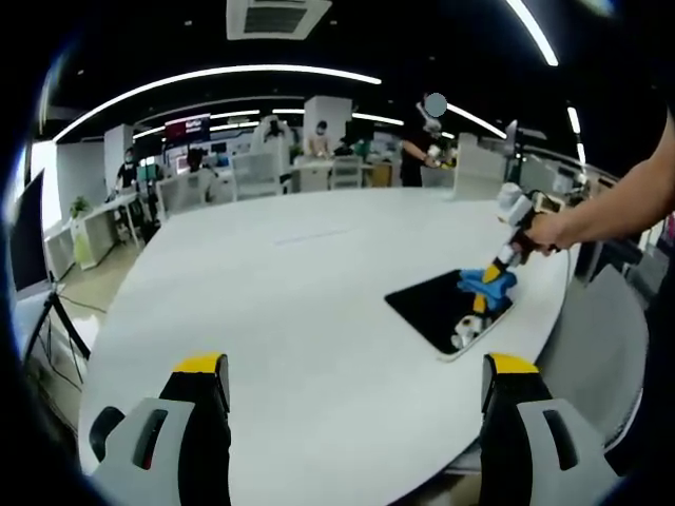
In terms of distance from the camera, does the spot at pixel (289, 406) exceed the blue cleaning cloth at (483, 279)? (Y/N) N.
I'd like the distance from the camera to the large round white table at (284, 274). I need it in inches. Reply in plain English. The distance from the camera to the large round white table at (284, 274) is 17.5 in.
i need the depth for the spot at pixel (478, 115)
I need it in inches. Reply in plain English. From where the picture was taken, the spot at pixel (478, 115) is about 159.8 in away.
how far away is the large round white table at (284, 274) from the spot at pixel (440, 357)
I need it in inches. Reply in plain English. From the spot at pixel (440, 357) to the large round white table at (284, 274) it is 12.9 in.
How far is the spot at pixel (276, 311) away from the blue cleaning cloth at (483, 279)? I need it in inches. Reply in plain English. The spot at pixel (276, 311) and the blue cleaning cloth at (483, 279) sit about 15.4 in from each other.
